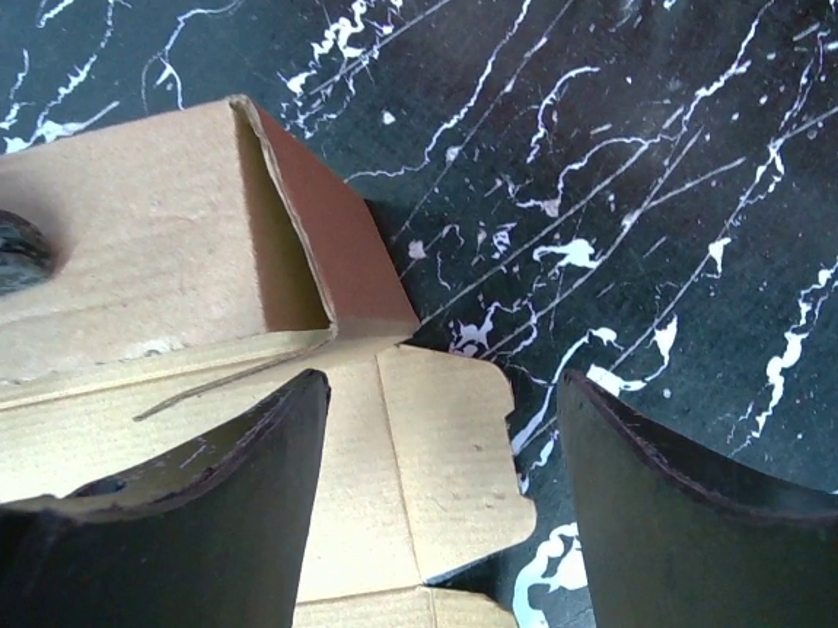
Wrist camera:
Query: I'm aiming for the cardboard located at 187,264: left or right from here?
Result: left
